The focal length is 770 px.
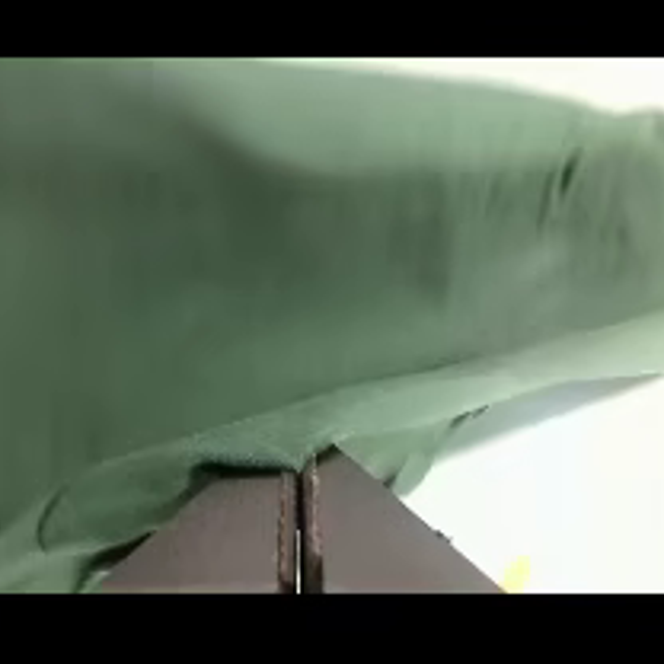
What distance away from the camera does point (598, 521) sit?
561 mm

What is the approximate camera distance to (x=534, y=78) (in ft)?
1.197

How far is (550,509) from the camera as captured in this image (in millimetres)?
505

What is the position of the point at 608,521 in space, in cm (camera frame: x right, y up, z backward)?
(20.4, -14.1, -57.2)

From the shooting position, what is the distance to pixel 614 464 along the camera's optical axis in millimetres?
554

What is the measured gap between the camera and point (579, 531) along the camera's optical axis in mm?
544

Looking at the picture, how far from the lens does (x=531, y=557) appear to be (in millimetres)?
503

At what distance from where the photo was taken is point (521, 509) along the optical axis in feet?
1.569

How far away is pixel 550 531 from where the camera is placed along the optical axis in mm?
513

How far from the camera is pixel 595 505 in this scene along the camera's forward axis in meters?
0.550
